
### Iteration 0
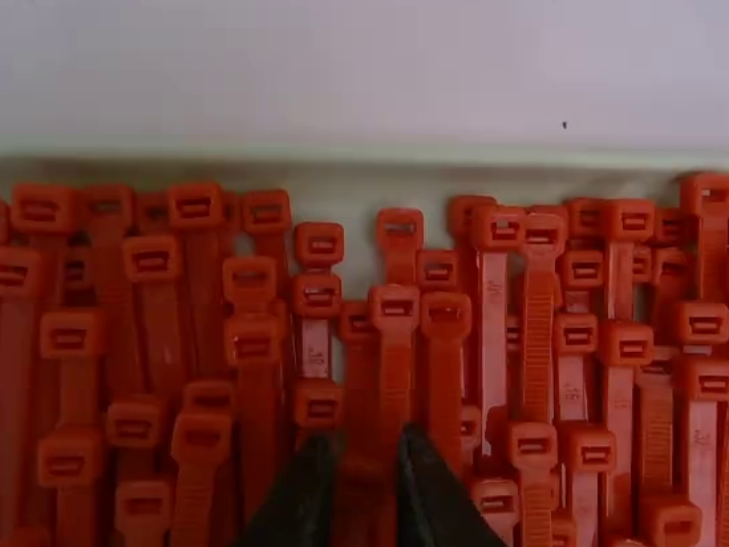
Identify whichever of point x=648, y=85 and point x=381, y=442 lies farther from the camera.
Point x=648, y=85.

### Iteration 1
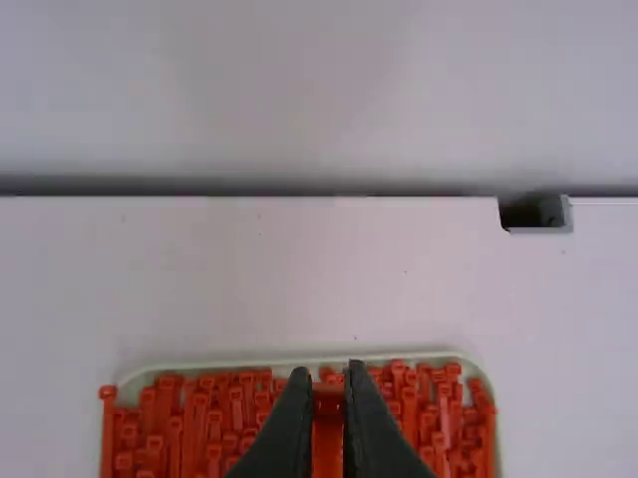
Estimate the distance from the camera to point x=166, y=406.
Around 9.7 inches.

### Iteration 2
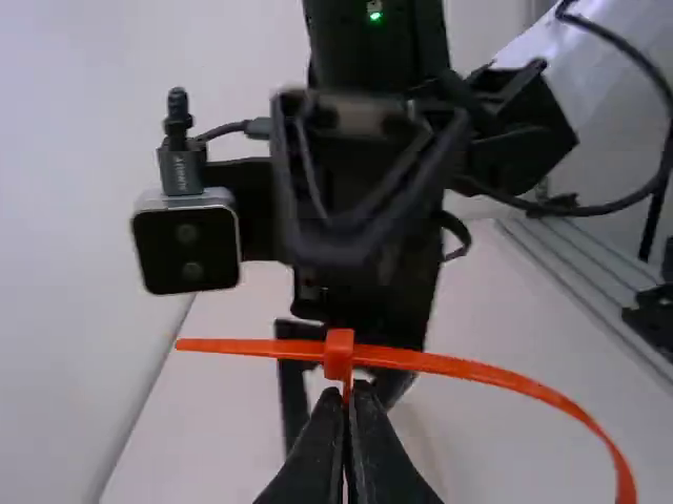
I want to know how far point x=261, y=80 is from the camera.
Around 31.4 inches.
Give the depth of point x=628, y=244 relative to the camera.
Around 33.4 inches.
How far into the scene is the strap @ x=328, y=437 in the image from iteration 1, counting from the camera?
Around 3.1 inches.

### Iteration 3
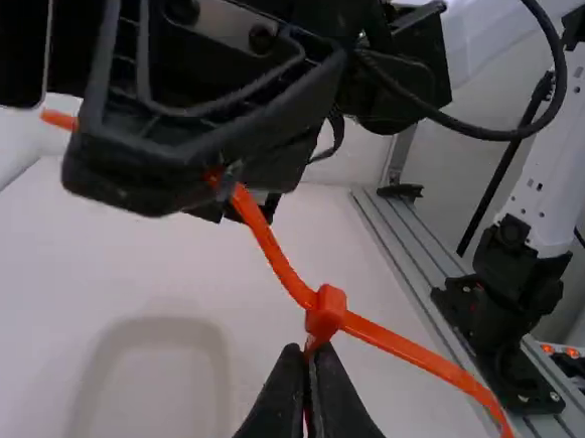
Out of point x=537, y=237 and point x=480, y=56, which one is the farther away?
Point x=537, y=237.

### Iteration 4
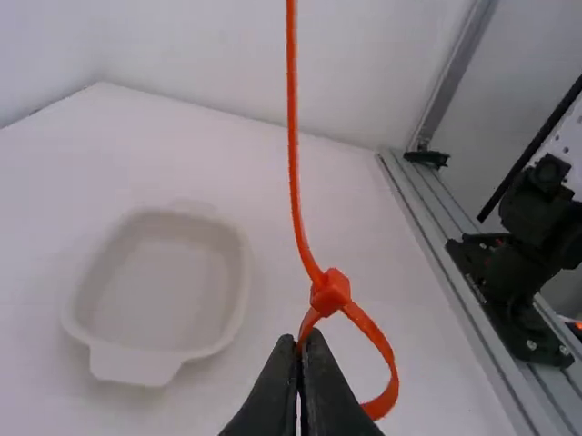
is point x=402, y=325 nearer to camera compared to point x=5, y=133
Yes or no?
Yes.
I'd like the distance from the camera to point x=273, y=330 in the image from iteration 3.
Around 19.8 inches.
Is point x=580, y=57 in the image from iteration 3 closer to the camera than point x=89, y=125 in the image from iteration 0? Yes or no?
No.
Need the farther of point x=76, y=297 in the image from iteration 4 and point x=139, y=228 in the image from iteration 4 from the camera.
Point x=139, y=228 in the image from iteration 4.
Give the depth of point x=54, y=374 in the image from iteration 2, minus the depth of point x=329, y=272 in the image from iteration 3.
-6.7 inches.
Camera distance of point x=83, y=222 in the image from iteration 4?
Around 16.1 inches.
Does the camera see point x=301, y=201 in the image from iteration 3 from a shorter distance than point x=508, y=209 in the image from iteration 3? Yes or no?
No.
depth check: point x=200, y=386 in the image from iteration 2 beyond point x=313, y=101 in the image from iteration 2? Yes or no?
Yes.
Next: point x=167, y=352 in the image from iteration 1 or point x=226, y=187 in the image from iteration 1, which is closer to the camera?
Point x=167, y=352 in the image from iteration 1.
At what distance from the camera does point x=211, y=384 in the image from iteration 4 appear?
Around 11.5 inches.
